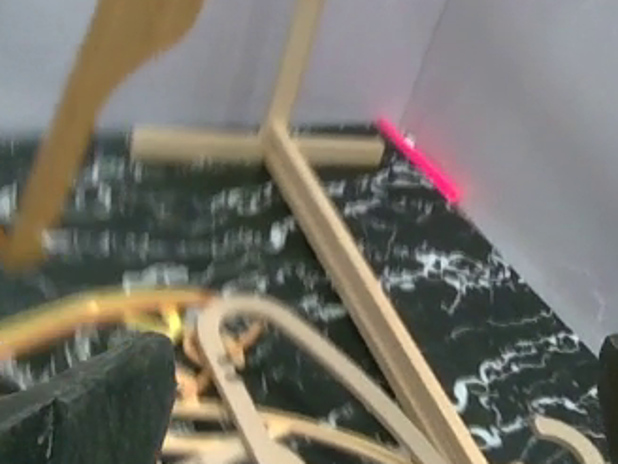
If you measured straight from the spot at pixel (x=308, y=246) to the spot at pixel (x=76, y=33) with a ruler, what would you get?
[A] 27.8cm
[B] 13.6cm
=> A
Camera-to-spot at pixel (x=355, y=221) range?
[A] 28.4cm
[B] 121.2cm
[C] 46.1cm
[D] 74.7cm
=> D
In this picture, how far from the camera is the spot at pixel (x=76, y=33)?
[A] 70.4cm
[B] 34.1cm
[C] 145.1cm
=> A
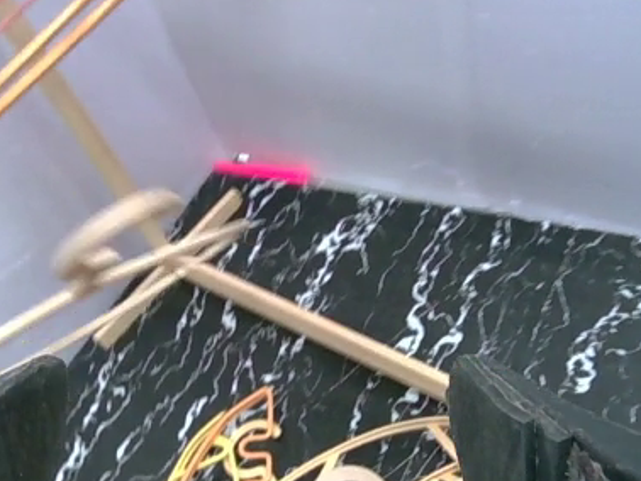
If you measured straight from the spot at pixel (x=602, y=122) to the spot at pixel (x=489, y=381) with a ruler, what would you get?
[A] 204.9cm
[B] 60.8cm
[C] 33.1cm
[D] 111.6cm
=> B
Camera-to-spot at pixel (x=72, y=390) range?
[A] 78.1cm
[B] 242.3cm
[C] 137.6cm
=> A
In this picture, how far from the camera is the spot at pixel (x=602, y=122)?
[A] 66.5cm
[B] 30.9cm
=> A
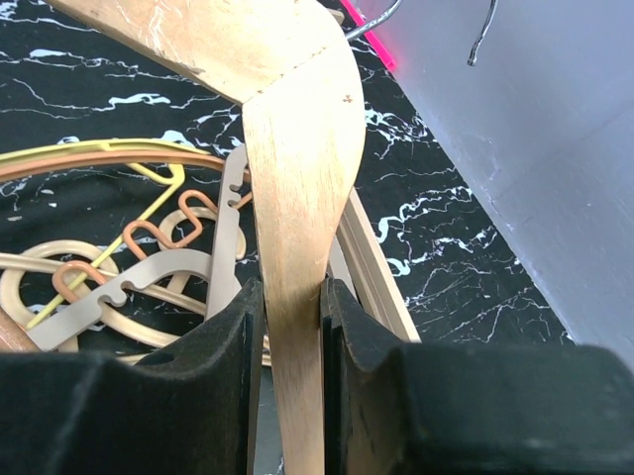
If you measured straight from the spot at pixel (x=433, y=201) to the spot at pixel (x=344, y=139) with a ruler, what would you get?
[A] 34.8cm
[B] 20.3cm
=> A
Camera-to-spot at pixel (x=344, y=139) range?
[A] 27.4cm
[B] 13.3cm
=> B
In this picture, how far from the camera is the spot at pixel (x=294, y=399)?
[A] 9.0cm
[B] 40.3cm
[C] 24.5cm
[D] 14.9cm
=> D
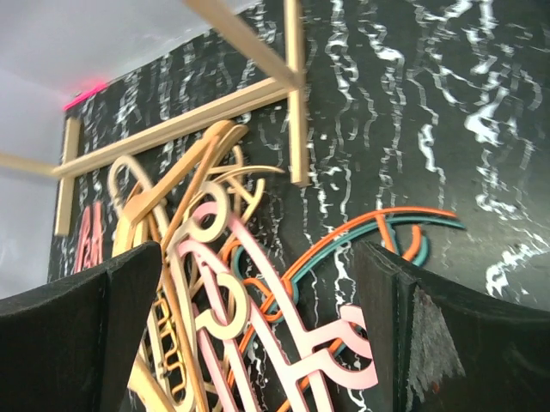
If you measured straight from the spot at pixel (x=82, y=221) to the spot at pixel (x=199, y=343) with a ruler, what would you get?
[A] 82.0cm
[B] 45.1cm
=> B
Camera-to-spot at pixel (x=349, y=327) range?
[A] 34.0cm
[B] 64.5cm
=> A
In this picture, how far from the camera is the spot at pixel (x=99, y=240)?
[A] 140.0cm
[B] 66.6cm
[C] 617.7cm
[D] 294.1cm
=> B
